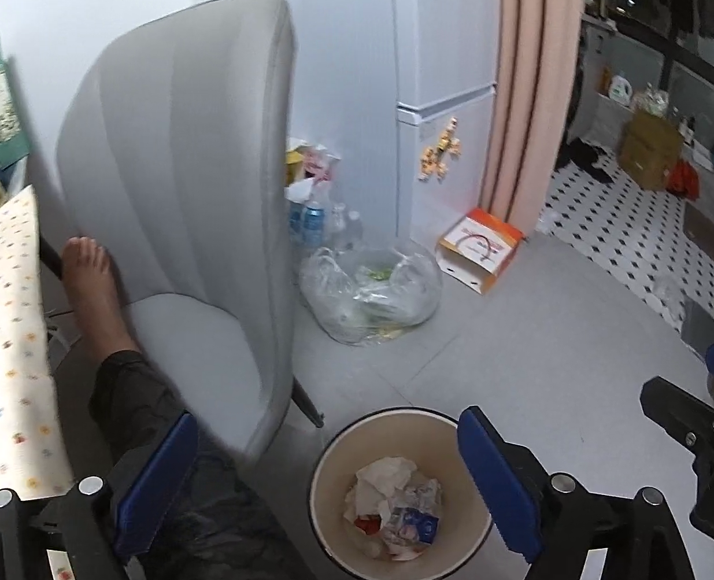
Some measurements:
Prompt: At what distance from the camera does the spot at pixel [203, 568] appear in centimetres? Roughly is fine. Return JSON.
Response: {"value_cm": 20}

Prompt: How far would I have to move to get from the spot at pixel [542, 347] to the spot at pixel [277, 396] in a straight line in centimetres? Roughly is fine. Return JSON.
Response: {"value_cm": 87}

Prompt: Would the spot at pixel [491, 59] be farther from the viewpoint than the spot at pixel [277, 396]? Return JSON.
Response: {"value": true}

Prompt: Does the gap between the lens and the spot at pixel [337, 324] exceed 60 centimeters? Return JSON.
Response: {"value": true}

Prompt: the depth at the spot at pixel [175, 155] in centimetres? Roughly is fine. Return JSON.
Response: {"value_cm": 42}

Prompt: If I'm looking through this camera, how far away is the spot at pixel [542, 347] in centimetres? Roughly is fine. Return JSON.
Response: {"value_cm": 99}

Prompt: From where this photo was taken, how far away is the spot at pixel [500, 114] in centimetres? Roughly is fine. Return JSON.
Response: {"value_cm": 100}

